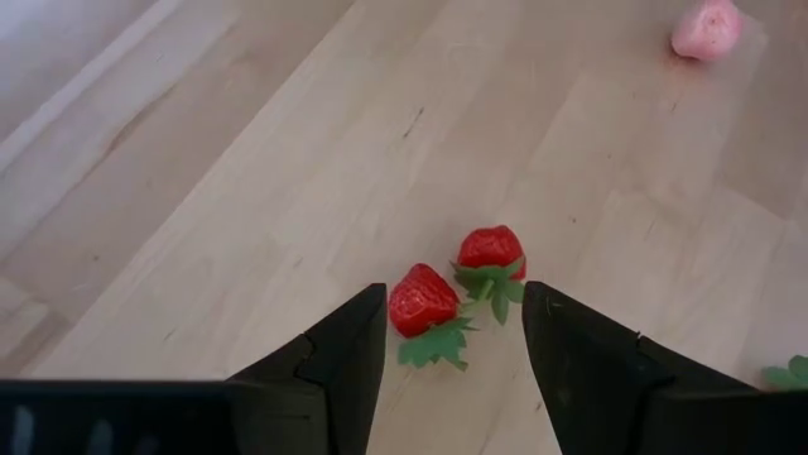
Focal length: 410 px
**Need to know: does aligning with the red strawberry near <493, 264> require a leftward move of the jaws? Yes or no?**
no

